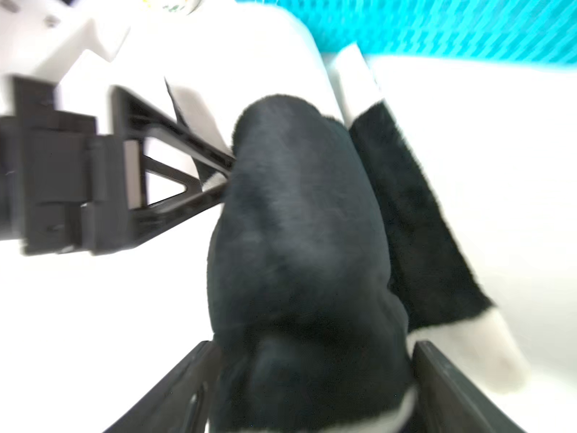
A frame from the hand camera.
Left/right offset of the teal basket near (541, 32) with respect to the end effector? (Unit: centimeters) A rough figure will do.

Should be 16 centimeters to the right.

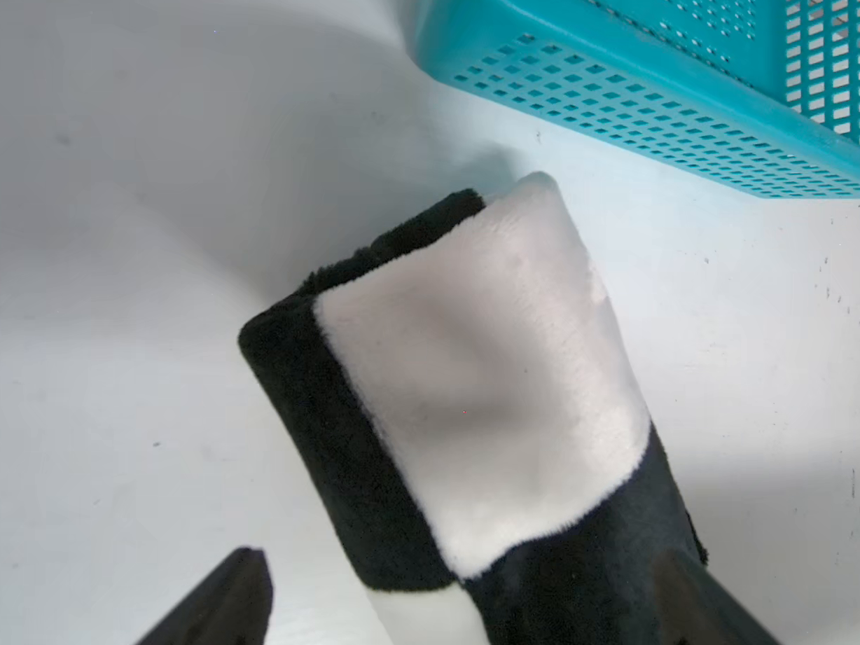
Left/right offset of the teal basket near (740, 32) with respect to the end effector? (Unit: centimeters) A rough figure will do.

Should be 20 centimeters to the right.

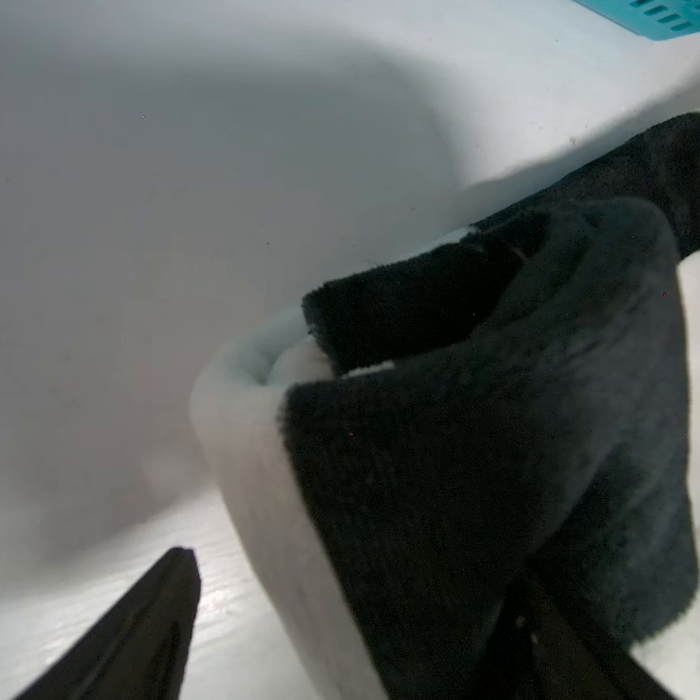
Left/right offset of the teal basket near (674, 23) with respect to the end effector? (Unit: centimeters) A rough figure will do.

Should be 14 centimeters to the right.

